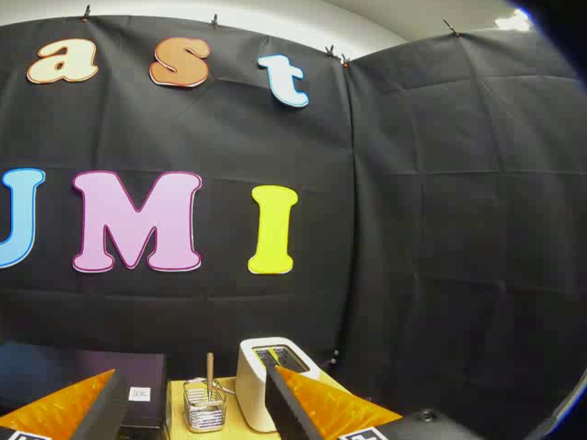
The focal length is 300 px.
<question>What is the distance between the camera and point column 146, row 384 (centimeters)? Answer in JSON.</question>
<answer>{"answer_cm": 31.6}</answer>
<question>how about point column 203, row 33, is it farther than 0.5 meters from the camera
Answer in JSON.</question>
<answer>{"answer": true}</answer>
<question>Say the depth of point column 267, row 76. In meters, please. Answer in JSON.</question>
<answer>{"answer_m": 1.048}</answer>
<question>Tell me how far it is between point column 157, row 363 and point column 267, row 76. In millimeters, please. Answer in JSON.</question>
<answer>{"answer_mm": 1131}</answer>
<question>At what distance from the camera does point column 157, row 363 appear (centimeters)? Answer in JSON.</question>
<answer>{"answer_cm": 38.7}</answer>
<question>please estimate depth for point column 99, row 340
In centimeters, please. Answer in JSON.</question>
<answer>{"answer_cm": 64.3}</answer>
